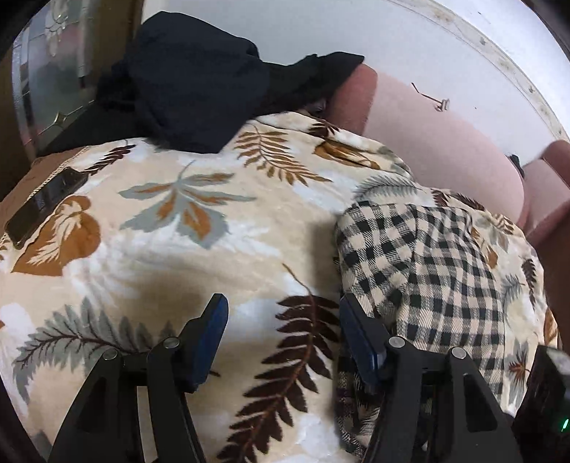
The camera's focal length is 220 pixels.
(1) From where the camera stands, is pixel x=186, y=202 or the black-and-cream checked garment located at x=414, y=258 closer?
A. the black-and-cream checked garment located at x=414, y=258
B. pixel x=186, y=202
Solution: A.
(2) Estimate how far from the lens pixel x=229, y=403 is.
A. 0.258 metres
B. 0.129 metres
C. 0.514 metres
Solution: B.
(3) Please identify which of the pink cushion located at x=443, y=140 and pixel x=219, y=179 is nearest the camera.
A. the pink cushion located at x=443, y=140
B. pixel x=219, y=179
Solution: B.
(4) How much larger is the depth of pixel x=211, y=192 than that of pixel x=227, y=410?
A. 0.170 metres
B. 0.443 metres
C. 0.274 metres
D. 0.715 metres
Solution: A.
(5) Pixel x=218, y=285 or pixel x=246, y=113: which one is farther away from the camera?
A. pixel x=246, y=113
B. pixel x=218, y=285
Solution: A.
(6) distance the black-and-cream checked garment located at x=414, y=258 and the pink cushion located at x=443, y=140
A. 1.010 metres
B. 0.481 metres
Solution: B.
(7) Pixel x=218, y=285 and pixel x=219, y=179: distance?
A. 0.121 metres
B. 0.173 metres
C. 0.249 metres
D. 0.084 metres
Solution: B.
